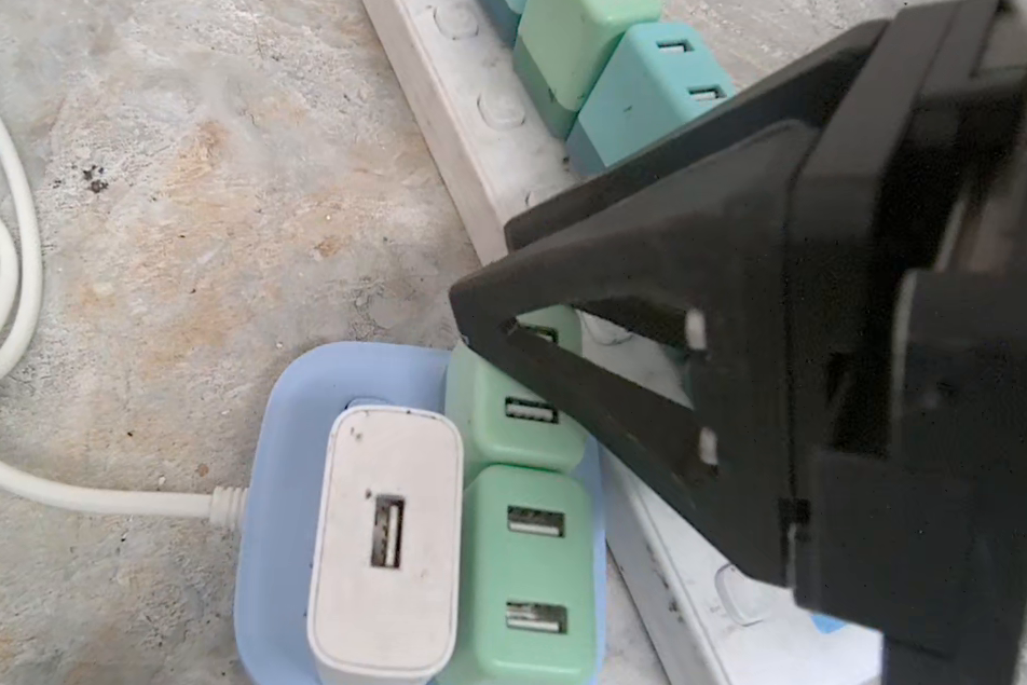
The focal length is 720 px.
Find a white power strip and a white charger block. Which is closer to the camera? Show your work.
White power strip: at (755, 665), depth ≈ 18.7 cm
White charger block: at (381, 615), depth ≈ 14.3 cm
Compare the depths: 14.3 < 18.7
Closer: white charger block
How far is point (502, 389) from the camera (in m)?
0.173
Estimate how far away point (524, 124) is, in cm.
25.4
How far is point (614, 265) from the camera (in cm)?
12.8
